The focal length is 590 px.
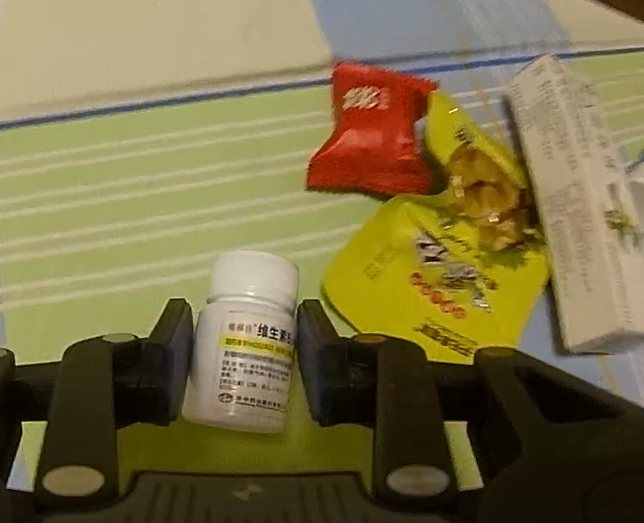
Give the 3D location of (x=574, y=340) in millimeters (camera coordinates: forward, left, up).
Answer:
(206, -95, -32)

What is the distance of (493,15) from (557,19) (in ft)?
0.15

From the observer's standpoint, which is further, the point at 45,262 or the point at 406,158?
the point at 406,158

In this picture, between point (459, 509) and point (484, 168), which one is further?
point (484, 168)

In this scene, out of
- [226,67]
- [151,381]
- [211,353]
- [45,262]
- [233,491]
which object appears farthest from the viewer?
[226,67]

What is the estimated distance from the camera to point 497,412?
8.6 cm

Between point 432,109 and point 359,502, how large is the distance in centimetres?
18.0

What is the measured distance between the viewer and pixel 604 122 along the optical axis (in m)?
0.24

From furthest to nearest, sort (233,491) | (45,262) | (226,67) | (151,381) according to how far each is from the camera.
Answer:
(226,67) → (45,262) → (151,381) → (233,491)

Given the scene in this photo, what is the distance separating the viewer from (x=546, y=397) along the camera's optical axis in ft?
0.30

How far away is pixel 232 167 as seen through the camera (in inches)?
8.71

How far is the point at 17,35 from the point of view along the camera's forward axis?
0.22m

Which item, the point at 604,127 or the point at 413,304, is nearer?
the point at 413,304

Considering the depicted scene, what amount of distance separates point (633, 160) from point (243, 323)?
234 millimetres

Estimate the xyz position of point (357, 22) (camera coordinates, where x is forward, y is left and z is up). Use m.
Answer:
(0.262, -0.019, 0.112)

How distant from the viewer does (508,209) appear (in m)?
0.23

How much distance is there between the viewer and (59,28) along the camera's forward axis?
223 mm

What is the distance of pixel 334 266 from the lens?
0.674ft

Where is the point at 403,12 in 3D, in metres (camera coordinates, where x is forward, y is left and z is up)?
(0.271, -0.043, 0.121)

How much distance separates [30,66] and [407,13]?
0.592 feet

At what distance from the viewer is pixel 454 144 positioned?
21.8 cm

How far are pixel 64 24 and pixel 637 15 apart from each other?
0.34 meters

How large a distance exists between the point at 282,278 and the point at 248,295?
0.034ft
